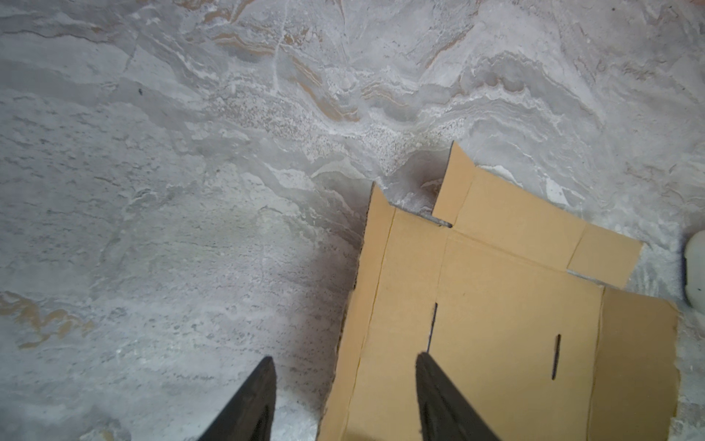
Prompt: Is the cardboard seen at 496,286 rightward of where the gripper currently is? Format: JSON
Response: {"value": true}

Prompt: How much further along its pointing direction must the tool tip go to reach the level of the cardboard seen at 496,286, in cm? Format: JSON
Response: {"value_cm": 10.2}

